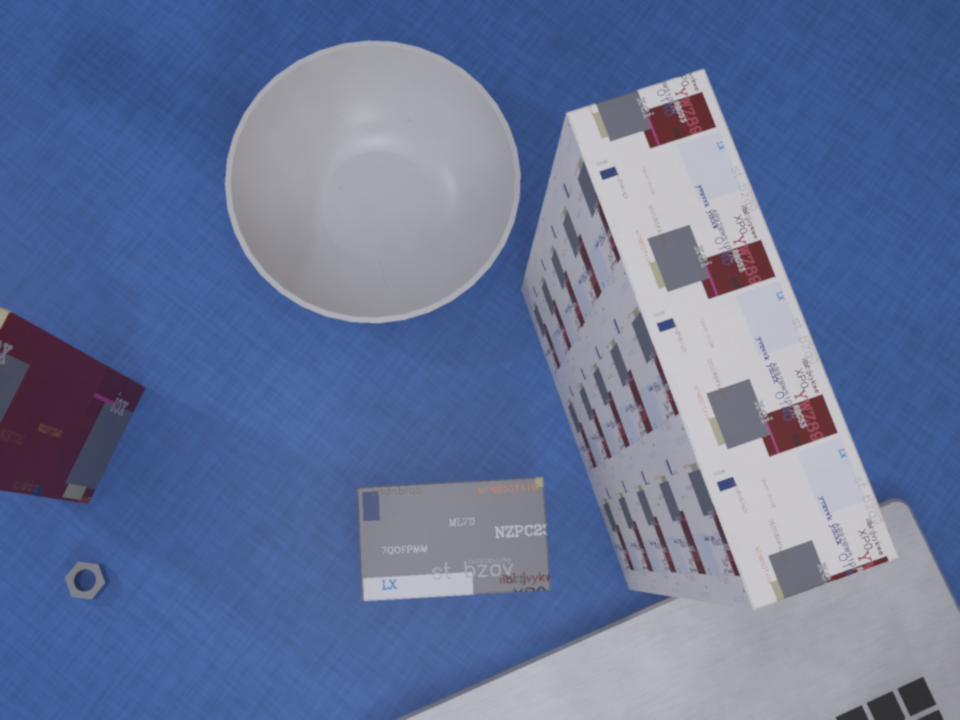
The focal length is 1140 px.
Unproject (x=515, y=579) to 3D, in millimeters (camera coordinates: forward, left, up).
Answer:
(593, -18, -114)

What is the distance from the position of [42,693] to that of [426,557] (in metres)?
0.23

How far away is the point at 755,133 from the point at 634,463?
284mm

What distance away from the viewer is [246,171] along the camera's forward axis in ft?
2.11

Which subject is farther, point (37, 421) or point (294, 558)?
point (294, 558)

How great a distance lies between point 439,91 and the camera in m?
0.66

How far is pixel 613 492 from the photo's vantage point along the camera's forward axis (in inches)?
23.09

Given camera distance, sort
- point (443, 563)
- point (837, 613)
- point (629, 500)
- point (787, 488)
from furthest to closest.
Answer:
1. point (837, 613)
2. point (443, 563)
3. point (629, 500)
4. point (787, 488)

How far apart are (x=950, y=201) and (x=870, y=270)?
6.7cm

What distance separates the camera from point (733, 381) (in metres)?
0.39

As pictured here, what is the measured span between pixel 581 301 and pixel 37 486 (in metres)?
0.28

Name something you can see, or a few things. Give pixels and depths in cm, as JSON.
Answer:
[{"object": "bowl", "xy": [372, 181], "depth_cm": 68.0}, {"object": "box", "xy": [691, 361], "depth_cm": 39.3}]

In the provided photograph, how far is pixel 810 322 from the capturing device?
2.217 feet

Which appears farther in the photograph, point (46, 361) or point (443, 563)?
point (443, 563)

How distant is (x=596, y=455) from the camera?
0.60 metres

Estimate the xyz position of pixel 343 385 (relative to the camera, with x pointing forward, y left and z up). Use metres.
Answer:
(0.663, 0.079, -0.015)

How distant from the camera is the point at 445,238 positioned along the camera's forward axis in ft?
2.21

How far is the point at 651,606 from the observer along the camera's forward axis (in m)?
0.64
